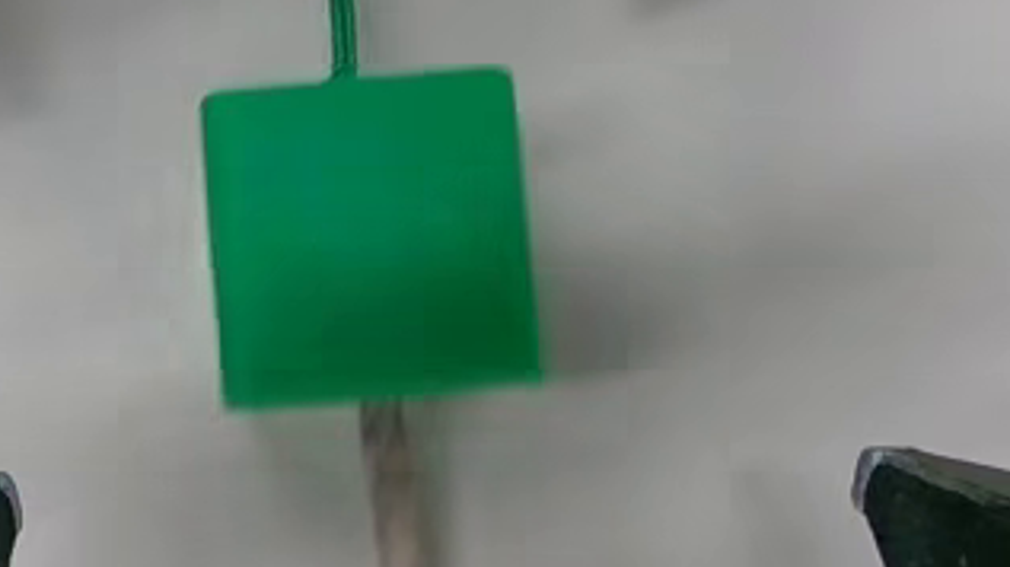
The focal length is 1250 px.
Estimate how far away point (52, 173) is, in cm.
13.4
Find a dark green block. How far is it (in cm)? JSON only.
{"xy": [367, 199], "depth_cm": 10.7}
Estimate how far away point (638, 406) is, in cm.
13.2
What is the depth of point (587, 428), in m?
0.132
